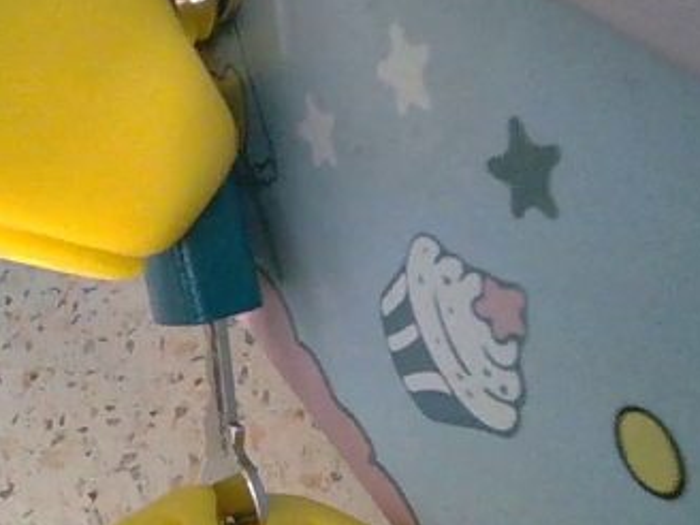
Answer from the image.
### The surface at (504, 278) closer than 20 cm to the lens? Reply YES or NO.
YES

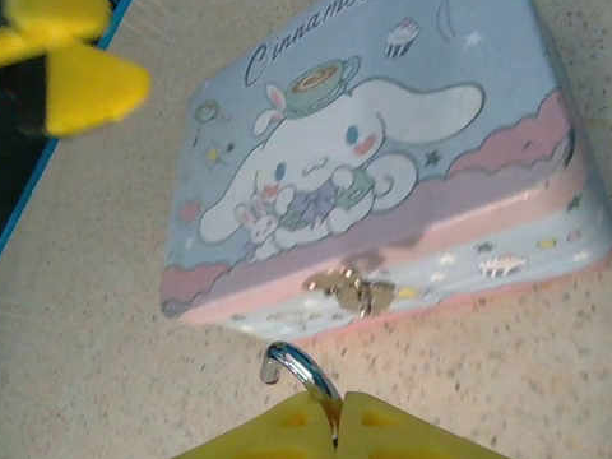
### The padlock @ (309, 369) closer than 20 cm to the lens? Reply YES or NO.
YES

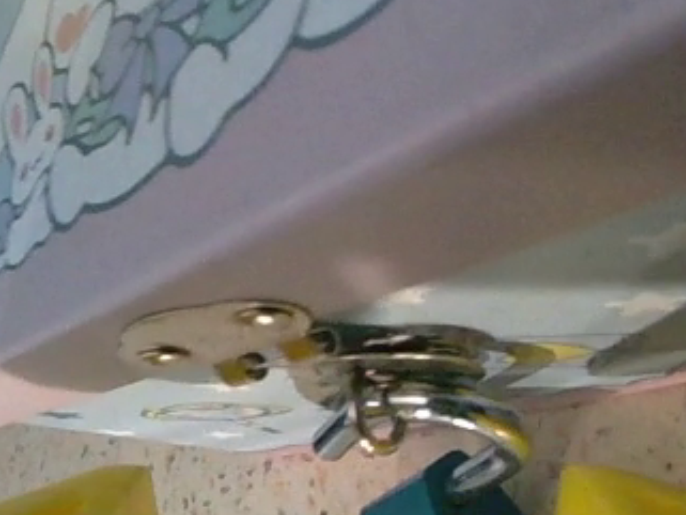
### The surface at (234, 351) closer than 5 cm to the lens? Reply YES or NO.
NO

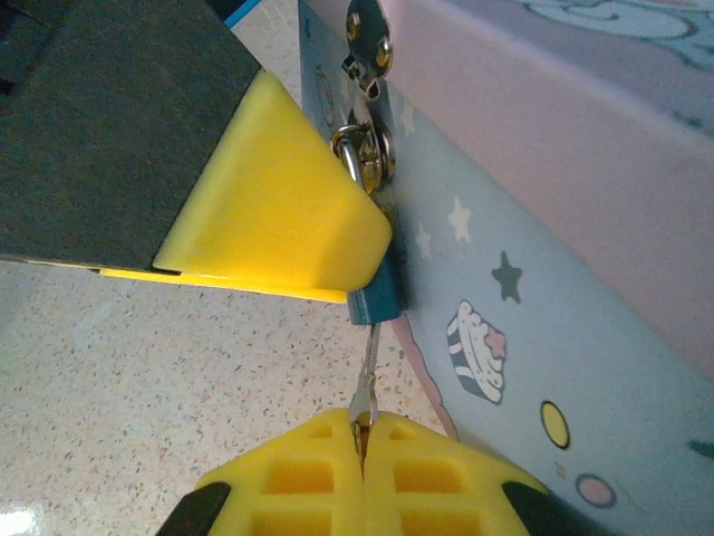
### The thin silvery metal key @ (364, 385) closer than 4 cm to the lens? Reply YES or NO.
NO

